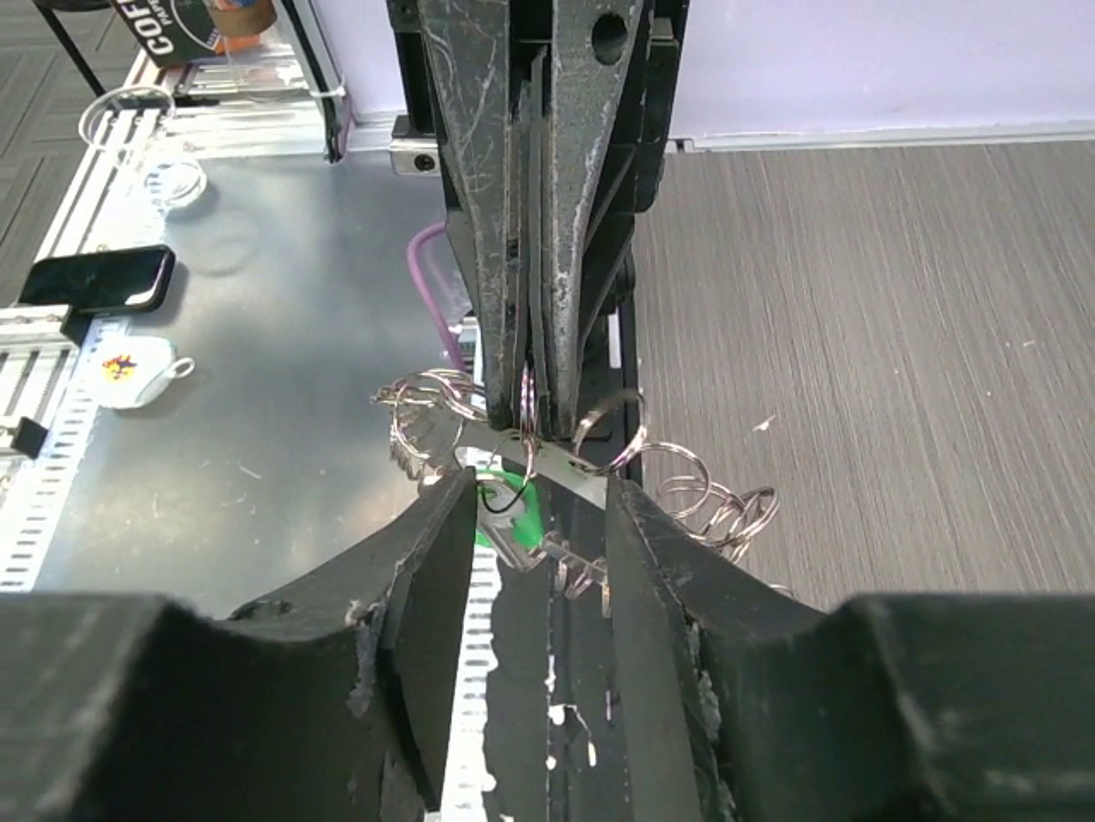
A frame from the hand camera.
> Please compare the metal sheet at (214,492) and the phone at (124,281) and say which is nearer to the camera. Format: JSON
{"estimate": "metal sheet"}
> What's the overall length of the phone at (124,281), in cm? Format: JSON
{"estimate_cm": 14.1}
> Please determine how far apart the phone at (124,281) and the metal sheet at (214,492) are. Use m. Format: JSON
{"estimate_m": 0.248}
